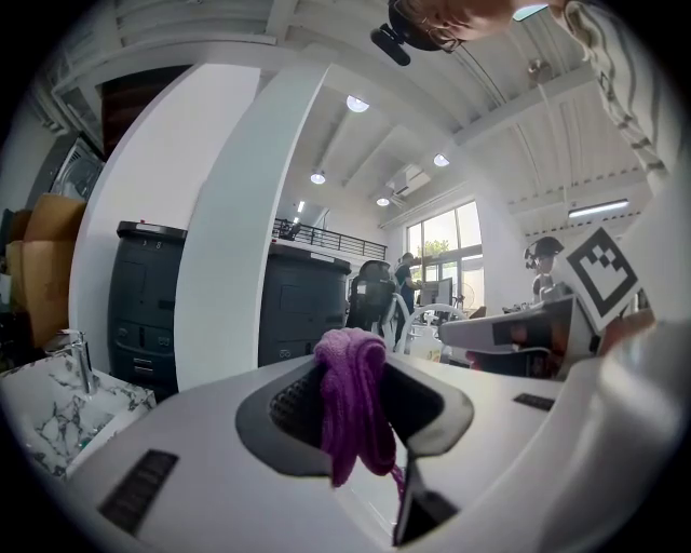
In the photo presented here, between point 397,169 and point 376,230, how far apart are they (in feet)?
8.791

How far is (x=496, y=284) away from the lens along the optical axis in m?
3.377

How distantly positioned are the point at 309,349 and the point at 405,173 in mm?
5735

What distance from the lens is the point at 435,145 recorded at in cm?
374.1

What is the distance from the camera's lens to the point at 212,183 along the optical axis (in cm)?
33.3

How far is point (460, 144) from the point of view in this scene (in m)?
1.215

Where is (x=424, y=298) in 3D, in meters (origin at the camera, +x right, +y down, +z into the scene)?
(1.334, 0.438, 2.677)

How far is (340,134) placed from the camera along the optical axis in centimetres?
394.1

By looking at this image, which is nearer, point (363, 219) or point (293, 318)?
point (293, 318)

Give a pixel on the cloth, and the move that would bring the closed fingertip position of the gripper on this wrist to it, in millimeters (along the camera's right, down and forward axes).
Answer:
(352,408), offset (-6, 23, -33)

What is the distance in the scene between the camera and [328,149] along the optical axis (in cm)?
444.2

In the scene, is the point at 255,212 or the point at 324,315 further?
the point at 324,315

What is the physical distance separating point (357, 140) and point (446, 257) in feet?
15.578

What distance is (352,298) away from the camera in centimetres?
123.3

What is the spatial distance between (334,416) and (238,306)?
38.2 cm

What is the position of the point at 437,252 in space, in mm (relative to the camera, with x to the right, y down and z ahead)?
(3188, -764, 5372)

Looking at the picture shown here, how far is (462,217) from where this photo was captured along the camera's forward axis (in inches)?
178.20

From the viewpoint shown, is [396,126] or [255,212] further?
[396,126]
